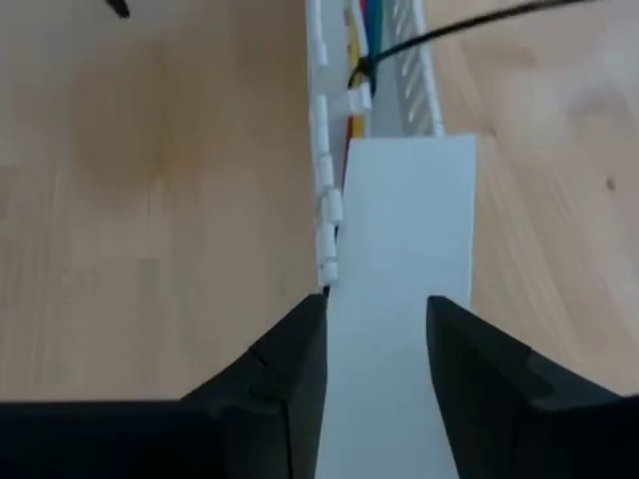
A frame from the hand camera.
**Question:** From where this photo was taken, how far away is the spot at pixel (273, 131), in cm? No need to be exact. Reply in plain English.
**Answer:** The range from the camera to the spot at pixel (273, 131) is 23 cm.

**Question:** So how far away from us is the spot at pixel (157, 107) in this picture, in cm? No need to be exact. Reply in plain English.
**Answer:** In camera coordinates, the spot at pixel (157, 107) has a depth of 23 cm.

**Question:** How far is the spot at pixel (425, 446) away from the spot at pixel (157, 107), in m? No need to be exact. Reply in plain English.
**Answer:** The actual distance between the spot at pixel (425, 446) and the spot at pixel (157, 107) is close to 0.20 m.

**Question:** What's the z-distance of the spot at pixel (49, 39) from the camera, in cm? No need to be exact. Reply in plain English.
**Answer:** Measured from the camera, the spot at pixel (49, 39) is 24 cm away.

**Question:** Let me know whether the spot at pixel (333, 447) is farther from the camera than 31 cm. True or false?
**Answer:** False.

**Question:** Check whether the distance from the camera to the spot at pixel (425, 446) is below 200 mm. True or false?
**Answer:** True.

